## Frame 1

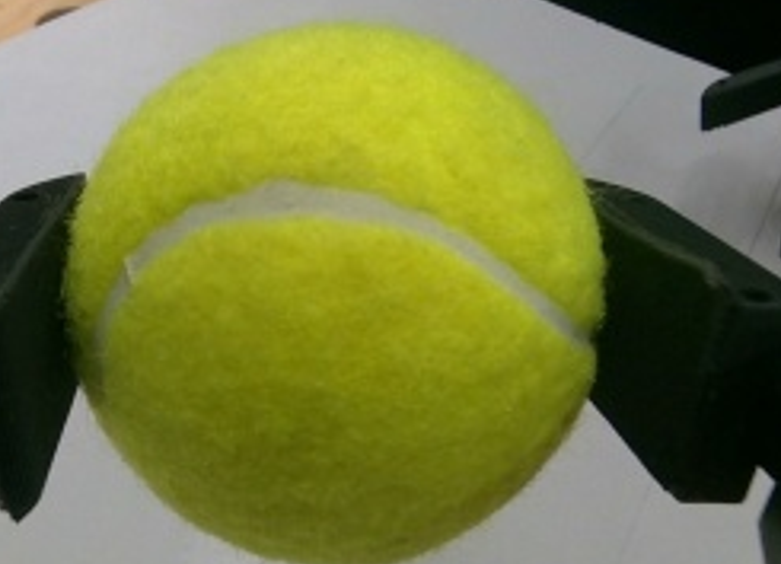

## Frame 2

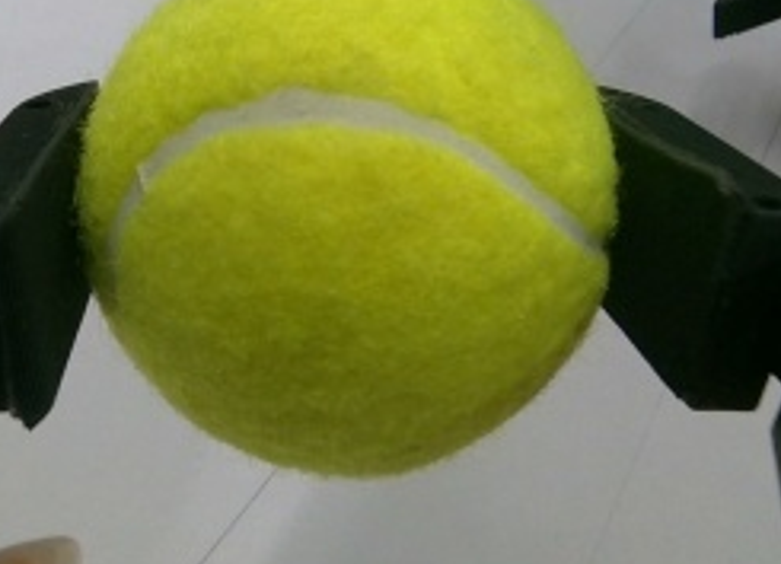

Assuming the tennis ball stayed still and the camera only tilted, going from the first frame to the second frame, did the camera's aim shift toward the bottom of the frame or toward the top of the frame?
Toward the bottom of the frame
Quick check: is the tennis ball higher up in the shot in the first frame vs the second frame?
No
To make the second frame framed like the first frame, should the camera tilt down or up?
Up
